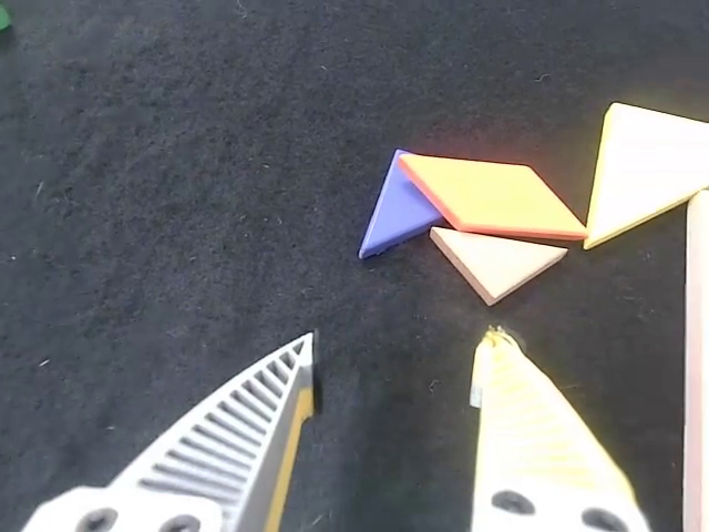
As the crow flies, point (406,339) to the tan triangle seen at (496,262) is 4.2 cm.
Relative to the camera, point (406,339) sits at a depth of 17.4 cm.
Of point (401,116) and point (352,314), the camera is farther from point (401,116).
In this image, the depth of the tan triangle seen at (496,262) is roughly 17.8 cm.
From the viewpoint of this photo, point (206,325) is 17.9 cm away.
The distance between the lens and point (563,207) is 18.4 cm.
